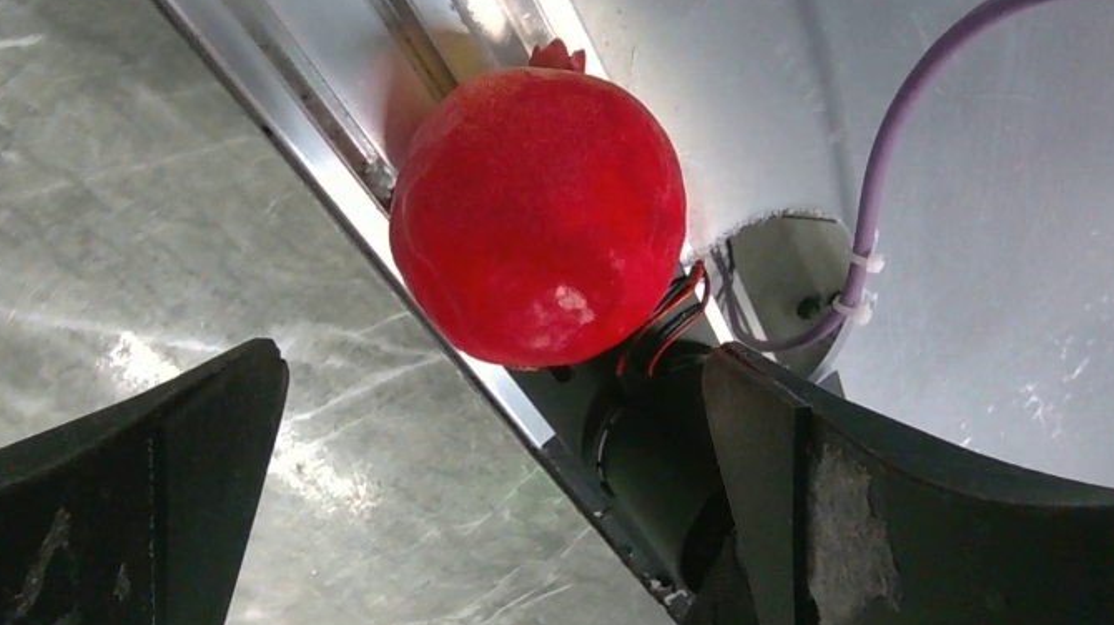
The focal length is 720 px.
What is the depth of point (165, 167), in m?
0.183
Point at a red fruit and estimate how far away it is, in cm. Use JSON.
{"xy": [539, 218], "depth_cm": 15.2}
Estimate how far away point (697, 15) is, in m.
0.219
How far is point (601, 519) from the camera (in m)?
0.302
